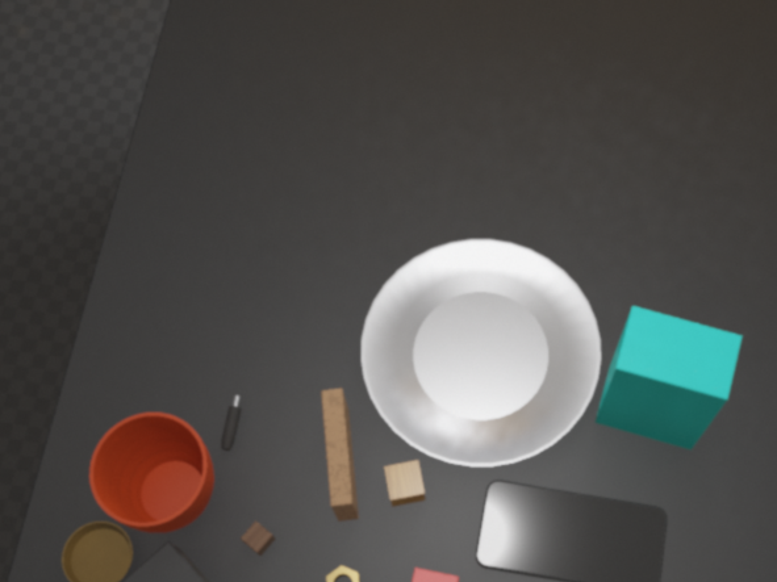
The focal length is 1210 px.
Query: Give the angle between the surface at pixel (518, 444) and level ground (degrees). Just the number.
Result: 21
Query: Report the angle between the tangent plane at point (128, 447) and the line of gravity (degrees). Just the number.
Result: 9
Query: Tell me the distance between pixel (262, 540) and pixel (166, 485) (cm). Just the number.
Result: 10.1
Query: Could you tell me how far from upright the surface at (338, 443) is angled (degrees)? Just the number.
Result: 89
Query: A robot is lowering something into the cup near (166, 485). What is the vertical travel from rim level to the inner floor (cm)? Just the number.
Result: 8.6
